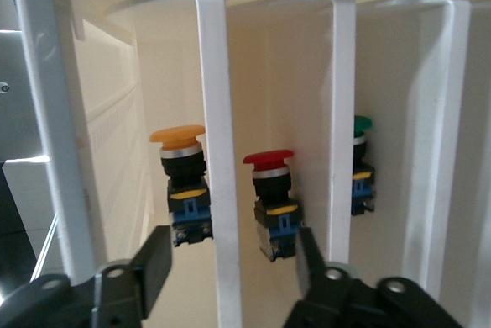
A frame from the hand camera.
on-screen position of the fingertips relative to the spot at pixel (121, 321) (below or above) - above
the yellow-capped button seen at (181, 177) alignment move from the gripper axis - left 0.04 m and up 0.03 m
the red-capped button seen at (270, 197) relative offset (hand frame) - right 0.02 m, up 0.00 m and forward 0.08 m
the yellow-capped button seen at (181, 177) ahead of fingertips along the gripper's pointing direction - 0.06 m
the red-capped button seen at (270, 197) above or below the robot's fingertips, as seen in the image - above
